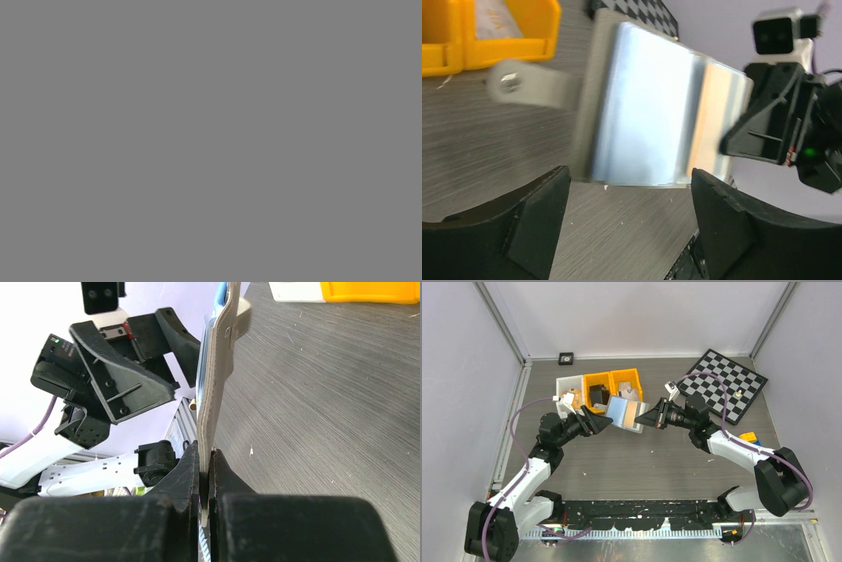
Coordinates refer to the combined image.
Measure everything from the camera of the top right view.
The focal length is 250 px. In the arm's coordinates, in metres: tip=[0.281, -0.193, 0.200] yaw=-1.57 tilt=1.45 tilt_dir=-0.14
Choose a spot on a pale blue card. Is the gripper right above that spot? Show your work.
Pale blue card: at (643, 117)
Where the gripper would land: (618, 175)
Gap right in the picture ≈ 0.001 m
Gap up in the picture ≈ 0.033 m
Picture right, in the arm's axes = (cos(yaw), sin(yaw)) = (cos(-1.57), sin(-1.57)) = (0.001, -1.000)
Picture up, in the arm's axes = (-sin(yaw), cos(yaw)) = (1.000, 0.001)
Move = gap right × picture right + gap up × picture up = 0.001 × (0.001, -1.000) + 0.033 × (1.000, 0.001) = (0.033, -0.001) m
Target = tip + move = (0.281, -0.193) + (0.033, -0.001) = (0.314, -0.194) m
Length of the move = √(0.033² + (-0.001)²) = 0.033 m
Lined up (within 0.02 m)? 0.033 ≥ 0.02, so no
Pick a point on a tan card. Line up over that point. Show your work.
Tan card: at (710, 117)
Where the gripper would land: (618, 175)
Gap right in the picture ≈ 0.060 m
Gap up in the picture ≈ 0.055 m
Picture right, in the arm's axes = (cos(yaw), sin(yaw)) = (cos(-1.57), sin(-1.57)) = (0.001, -1.000)
Picture up, in the arm's axes = (-sin(yaw), cos(yaw)) = (1.000, 0.001)
Move = gap right × picture right + gap up × picture up = 0.060 × (0.001, -1.000) + 0.055 × (1.000, 0.001) = (0.055, -0.060) m
Target = tip + move = (0.281, -0.193) + (0.055, -0.060) = (0.336, -0.253) m
Length of the move = √(0.055² + (-0.060)²) = 0.081 m
Lined up before moving (within 0.02 m)? 0.081 ≥ 0.02, so no
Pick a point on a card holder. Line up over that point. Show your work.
Card holder: at (587, 105)
Where the gripper would land: (618, 175)
Gap right in the picture ≈ -0.033 m
Gap up in the picture ≈ 0.030 m
Picture right, in the arm's axes = (cos(yaw), sin(yaw)) = (cos(-1.57), sin(-1.57)) = (0.001, -1.000)
Picture up, in the arm's axes = (-sin(yaw), cos(yaw)) = (1.000, 0.001)
Move = gap right × picture right + gap up × picture up = -0.033 × (0.001, -1.000) + 0.030 × (1.000, 0.001) = (0.030, 0.033) m
Target = tip + move = (0.281, -0.193) + (0.030, 0.033) = (0.311, -0.160) m
Length of the move = √(0.030² + 0.033²) = 0.045 m
Lined up before moving (within 0.02 m)? 0.045 ≥ 0.02, so no
